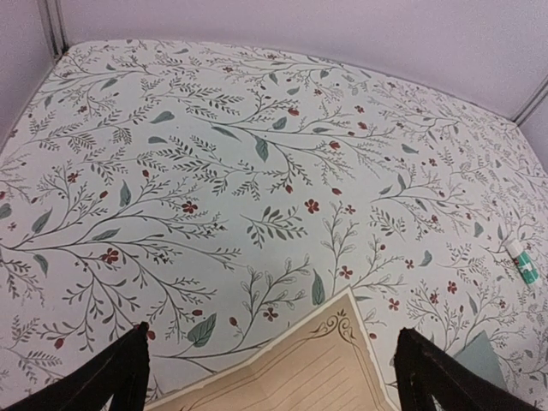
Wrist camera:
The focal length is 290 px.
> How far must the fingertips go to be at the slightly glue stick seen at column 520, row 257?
Looks like 44.2 cm.
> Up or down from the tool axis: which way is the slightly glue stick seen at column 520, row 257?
Shift down.
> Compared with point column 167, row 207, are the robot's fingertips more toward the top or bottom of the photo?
The robot's fingertips are nearer the bottom of the photo than point column 167, row 207.
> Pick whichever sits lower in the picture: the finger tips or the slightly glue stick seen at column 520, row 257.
The finger tips are lower in the picture.
